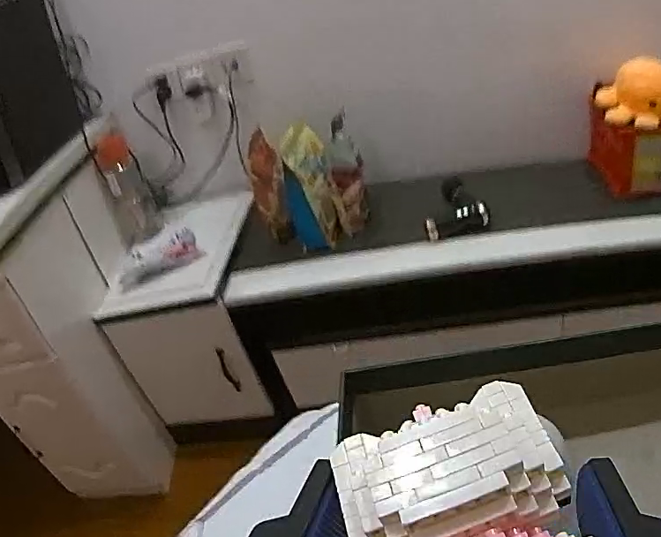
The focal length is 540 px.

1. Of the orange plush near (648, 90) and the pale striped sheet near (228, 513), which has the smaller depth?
the pale striped sheet
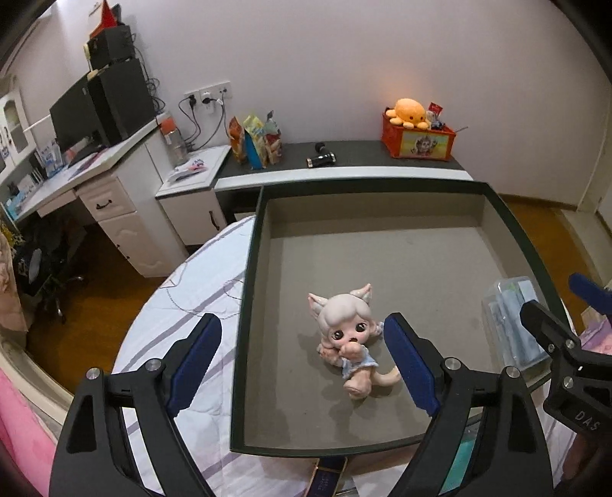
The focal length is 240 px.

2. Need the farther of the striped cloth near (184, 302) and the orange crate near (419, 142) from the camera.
the orange crate
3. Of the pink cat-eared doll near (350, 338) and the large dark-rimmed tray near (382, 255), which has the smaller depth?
the pink cat-eared doll
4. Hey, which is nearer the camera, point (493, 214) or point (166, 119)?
point (493, 214)
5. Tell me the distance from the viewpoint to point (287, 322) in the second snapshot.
0.197 meters
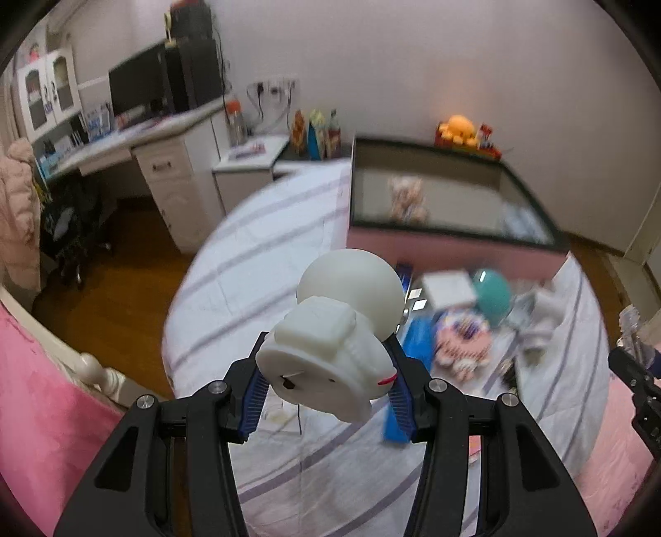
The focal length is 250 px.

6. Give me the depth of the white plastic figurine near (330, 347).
0.070 meters
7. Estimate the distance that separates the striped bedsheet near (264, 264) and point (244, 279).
0.028 meters
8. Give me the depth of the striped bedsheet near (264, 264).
0.260 meters
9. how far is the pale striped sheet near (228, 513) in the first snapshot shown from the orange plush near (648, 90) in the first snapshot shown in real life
1.002 meters
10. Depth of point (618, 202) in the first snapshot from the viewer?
0.983 meters
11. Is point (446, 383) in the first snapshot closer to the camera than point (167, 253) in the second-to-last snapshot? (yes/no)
yes
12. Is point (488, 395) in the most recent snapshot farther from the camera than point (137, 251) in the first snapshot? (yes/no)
no
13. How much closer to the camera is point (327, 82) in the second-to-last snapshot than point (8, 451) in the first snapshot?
0.572 meters
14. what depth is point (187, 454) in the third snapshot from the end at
1.279 meters
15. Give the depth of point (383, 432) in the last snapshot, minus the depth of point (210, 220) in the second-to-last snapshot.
-0.888 meters
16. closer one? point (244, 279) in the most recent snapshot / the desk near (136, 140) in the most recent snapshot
point (244, 279) in the most recent snapshot
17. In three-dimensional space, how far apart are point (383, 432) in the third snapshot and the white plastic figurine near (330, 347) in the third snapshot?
0.131 meters
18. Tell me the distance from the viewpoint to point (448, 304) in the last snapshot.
0.205 meters
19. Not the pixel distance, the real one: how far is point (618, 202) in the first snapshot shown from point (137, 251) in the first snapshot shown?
1.037 meters
